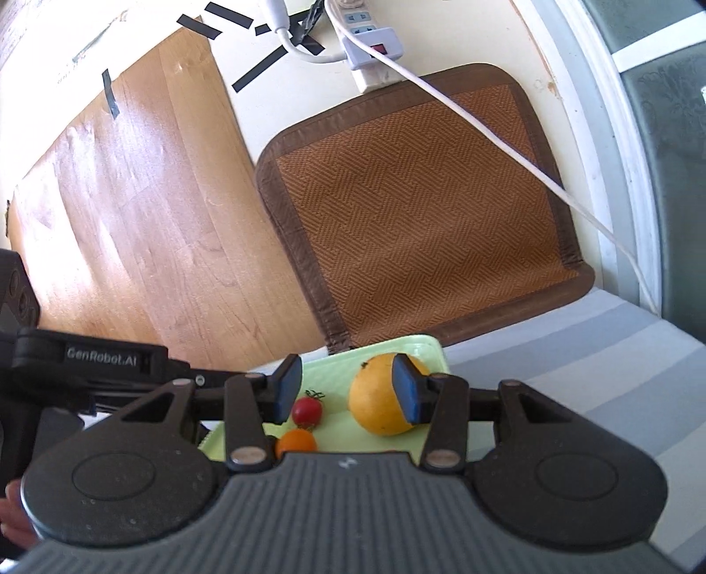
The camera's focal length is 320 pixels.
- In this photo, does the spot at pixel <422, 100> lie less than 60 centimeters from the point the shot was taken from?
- yep
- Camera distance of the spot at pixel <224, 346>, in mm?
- 495 millimeters
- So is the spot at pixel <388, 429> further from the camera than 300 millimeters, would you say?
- nope
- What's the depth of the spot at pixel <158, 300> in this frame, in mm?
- 492 millimeters
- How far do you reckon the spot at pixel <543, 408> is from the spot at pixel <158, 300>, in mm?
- 558 millimeters
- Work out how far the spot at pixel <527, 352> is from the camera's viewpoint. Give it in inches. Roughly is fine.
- 10 inches
